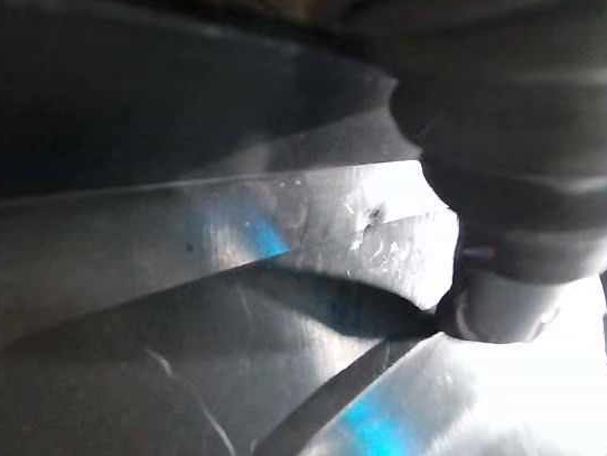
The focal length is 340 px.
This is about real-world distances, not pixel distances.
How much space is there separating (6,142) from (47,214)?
1.6 cm

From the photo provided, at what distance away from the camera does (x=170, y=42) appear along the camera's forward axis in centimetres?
6.3

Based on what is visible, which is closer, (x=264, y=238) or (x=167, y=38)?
(x=167, y=38)

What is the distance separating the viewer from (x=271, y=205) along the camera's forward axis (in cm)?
9.8

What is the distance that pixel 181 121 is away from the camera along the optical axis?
76mm

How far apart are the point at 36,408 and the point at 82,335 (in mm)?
16

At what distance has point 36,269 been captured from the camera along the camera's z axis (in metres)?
0.070

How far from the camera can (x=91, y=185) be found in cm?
7.5

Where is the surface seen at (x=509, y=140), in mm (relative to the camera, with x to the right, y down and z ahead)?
(38, -16, 64)

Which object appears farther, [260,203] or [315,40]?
[260,203]

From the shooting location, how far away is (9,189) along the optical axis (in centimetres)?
6.6

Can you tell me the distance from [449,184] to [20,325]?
9.8 centimetres

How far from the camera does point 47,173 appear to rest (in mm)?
69

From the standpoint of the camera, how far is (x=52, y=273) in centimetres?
7.2

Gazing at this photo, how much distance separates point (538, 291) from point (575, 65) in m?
0.067

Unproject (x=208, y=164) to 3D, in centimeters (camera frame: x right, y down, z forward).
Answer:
(-2.4, -1.6, 8.7)

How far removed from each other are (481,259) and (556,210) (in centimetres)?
2.9

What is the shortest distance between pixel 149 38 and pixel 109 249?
0.046 metres

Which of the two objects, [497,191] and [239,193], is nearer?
[497,191]

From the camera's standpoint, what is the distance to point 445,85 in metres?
0.061

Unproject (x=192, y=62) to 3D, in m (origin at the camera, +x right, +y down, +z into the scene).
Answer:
(-0.022, -0.033, 0.067)
